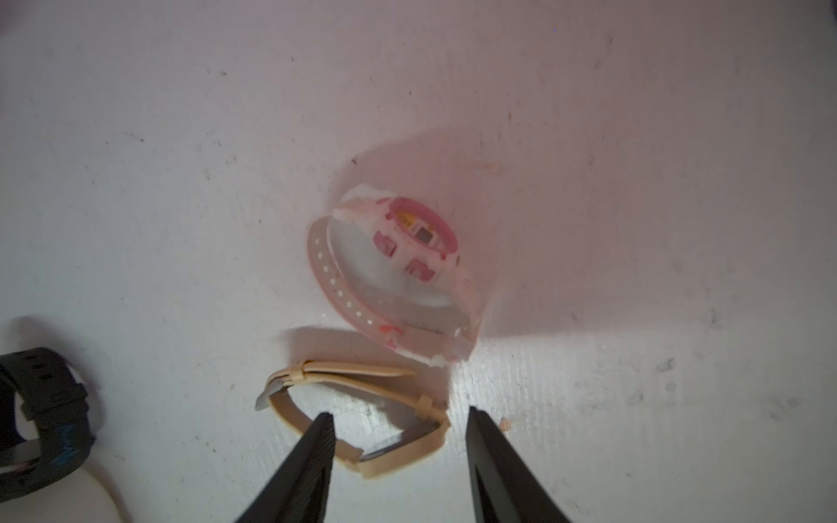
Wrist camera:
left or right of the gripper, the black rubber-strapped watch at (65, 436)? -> left
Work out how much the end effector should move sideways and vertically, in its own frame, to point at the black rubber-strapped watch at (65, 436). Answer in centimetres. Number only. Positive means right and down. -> [-17.9, 5.7]
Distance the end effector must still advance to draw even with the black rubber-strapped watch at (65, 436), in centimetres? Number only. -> 3.4
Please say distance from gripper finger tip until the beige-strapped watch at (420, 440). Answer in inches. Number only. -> 1.4
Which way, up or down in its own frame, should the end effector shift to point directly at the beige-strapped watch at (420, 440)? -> down
